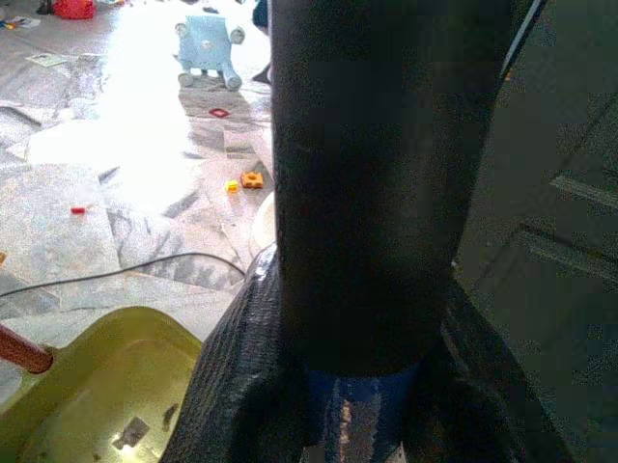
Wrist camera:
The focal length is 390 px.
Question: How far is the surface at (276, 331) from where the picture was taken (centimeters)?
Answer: 6.2 cm

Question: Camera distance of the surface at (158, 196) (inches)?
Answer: 48.1 in

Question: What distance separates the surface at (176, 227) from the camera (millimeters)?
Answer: 1135 mm

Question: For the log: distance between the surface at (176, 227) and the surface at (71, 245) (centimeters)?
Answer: 26.4 cm

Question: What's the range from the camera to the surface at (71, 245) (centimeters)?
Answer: 100.5 cm

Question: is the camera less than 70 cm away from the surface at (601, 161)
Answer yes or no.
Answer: yes

